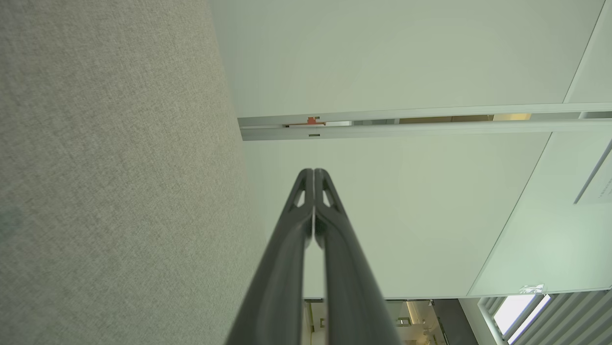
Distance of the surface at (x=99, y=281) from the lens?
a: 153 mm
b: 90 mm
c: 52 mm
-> a
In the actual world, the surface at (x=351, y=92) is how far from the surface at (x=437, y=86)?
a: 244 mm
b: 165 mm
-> a
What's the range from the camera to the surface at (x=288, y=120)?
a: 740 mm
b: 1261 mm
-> a
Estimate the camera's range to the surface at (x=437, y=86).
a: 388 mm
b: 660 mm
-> b
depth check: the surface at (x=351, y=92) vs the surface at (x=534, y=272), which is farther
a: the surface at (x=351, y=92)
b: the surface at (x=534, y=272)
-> b
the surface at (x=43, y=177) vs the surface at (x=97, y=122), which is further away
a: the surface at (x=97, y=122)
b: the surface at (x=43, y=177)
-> a
